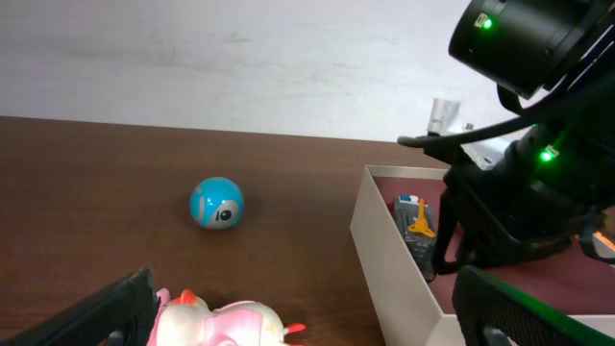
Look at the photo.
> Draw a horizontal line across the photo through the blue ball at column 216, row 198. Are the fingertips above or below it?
In the photo, the fingertips are below the blue ball at column 216, row 198.
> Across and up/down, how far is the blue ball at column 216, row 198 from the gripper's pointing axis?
The gripper should go 9.8 centimeters to the left and 9.8 centimeters down.
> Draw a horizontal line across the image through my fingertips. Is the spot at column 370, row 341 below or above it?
The spot at column 370, row 341 appears below the fingertips in the image.
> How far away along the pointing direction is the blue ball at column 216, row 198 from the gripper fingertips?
That'd be 21.6 centimeters.
